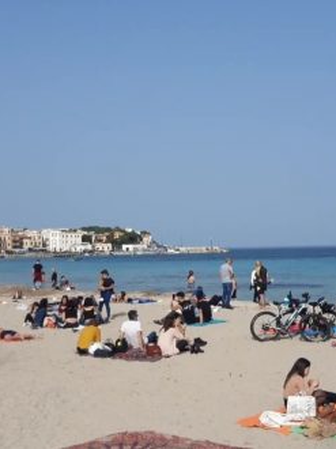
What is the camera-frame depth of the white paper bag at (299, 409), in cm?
828.9
